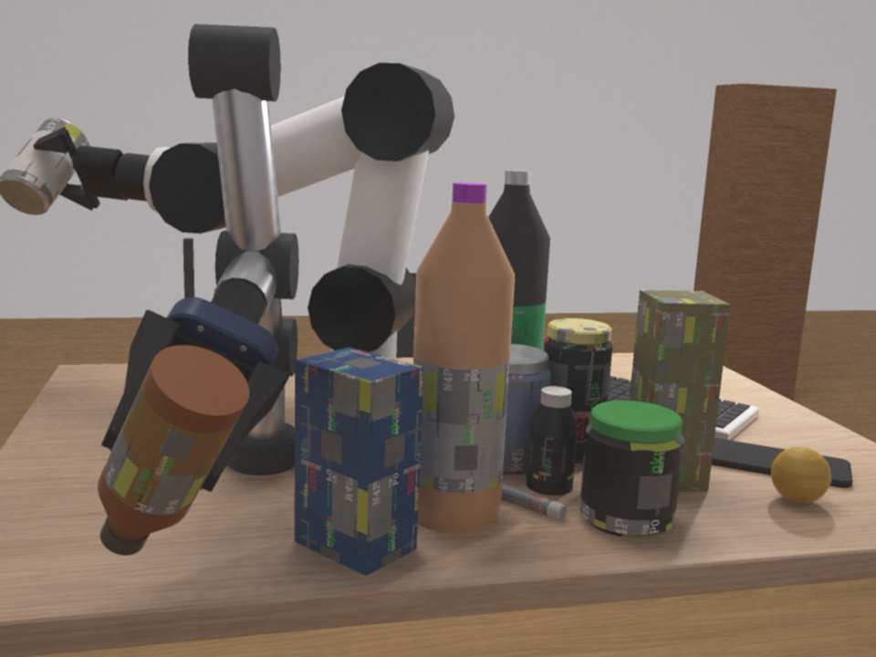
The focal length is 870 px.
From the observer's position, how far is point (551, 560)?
2.440 feet

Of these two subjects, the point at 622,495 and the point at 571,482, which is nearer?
the point at 622,495

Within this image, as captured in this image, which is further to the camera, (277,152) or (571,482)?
(277,152)

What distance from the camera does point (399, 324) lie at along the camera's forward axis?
104.6 centimetres

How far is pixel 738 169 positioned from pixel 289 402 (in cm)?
301.8

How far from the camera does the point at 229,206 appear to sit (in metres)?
0.75

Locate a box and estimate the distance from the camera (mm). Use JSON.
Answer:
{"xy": [357, 457], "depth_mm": 690}

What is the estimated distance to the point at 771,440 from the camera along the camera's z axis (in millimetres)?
1064

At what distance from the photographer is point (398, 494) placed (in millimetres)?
719

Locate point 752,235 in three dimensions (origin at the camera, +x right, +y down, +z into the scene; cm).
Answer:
(135.7, -40.0, 374.4)

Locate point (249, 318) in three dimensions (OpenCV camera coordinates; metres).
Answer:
(-0.149, -0.008, 0.687)

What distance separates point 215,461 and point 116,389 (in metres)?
0.66

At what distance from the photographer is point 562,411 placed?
0.86m

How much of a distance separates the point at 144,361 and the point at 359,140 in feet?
1.50

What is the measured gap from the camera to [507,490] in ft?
2.79

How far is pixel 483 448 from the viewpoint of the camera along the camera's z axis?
30.45 inches

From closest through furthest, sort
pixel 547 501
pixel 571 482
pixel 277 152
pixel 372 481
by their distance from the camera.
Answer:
pixel 372 481 → pixel 547 501 → pixel 571 482 → pixel 277 152

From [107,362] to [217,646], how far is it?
2.52 m
